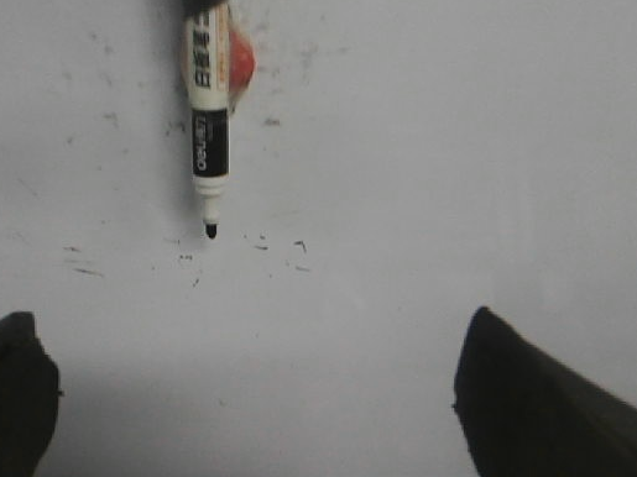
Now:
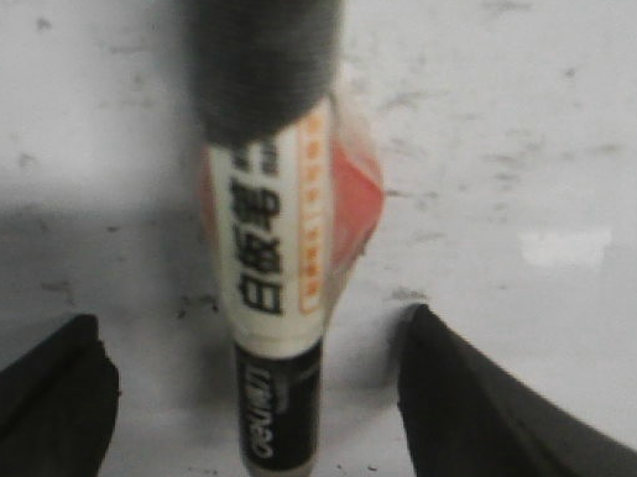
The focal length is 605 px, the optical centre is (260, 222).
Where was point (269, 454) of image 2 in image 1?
[204, 167]
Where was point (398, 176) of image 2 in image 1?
[262, 60]
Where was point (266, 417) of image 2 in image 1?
[203, 144]
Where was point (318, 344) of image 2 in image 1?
[225, 109]
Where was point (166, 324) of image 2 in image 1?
[161, 137]
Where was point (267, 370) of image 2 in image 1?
[204, 116]
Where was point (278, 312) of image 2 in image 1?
[209, 86]
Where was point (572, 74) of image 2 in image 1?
[323, 19]
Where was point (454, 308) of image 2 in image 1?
[292, 132]
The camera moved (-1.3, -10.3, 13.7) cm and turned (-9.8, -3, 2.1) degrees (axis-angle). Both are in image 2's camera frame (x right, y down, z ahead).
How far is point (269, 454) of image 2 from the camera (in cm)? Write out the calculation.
Match in image 1: (204, 167)
Lens distortion: small
With the camera's turn undone = (204, 167) rotated by (9.8, 3, -2.1) degrees = (231, 62)
Disparity in y = 62 − 454 = -392 px
Pixels from centre = 62 − 222 = -160 px
Depth = (focal length × move down − pixels from centre × move ahead) ÷ disparity = (605 × (-10.3) − (-160) × 13.7) ÷ (-392) = (-6231.5 − (-2192)) ÷ (-392) = -4039.5 ÷ (-392) = 10.3 cm
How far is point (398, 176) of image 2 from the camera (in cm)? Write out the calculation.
Match in image 1: (262, 60)
Lens distortion: small
With the camera's turn undone = (262, 60) rotated by (9.8, 3, -2.1) degrees = (287, -58)
Disparity in y = -58 − 176 = -234 px
Pixels from centre = -58 − 222 = -280 px
Depth = (focal length × move down − pixels from centre × move ahead) ÷ disparity = (605 × (-10.3) − (-280) × 13.7) ÷ (-234) = (-6231.5 − (-3836)) ÷ (-234) = -2395.5 ÷ (-234) = 10.2 cm
